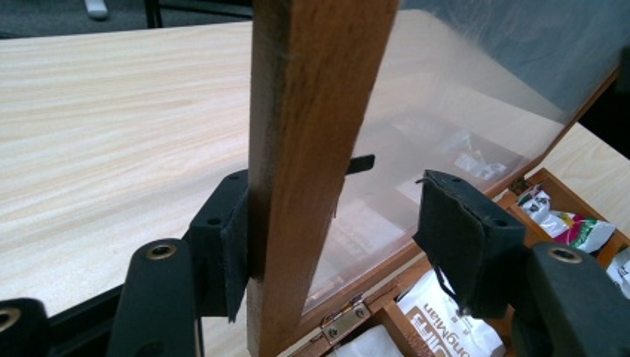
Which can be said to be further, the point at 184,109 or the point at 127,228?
the point at 184,109

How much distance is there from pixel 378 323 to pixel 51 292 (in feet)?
0.549

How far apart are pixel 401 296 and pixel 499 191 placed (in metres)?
0.116

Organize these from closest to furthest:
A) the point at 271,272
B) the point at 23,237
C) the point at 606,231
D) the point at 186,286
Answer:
the point at 186,286 → the point at 271,272 → the point at 23,237 → the point at 606,231

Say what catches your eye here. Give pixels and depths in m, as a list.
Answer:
- brass hinge (342,320): 0.145 m

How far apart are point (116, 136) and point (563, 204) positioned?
0.342m

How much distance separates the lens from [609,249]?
0.219 meters

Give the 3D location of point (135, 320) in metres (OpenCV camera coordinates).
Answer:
(-0.028, 0.022, 0.049)

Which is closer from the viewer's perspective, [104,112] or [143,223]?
[143,223]

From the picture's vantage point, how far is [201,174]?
23.2cm

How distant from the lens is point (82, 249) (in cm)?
18.2

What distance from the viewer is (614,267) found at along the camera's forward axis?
0.216 metres

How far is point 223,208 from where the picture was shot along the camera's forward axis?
0.075 metres

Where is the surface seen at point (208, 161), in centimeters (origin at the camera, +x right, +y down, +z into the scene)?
(-8.0, -1.3, 24.1)

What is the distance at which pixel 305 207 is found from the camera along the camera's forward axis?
0.221 feet

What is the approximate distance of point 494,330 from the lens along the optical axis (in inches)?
6.78

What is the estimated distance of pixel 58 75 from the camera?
25.6 cm

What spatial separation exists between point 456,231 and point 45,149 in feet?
0.840
